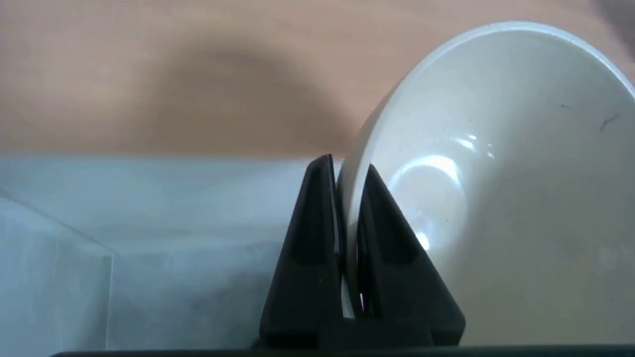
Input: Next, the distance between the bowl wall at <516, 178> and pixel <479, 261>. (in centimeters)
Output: 4.4 centimeters
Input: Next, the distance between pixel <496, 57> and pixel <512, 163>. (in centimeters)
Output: 5.9 centimeters
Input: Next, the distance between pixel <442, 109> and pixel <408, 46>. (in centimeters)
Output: 14.8 centimeters
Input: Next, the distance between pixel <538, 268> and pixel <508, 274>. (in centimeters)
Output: 1.3 centimeters
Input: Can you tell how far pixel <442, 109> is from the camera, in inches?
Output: 5.5 inches
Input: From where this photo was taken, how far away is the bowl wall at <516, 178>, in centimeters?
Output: 15.7 centimeters
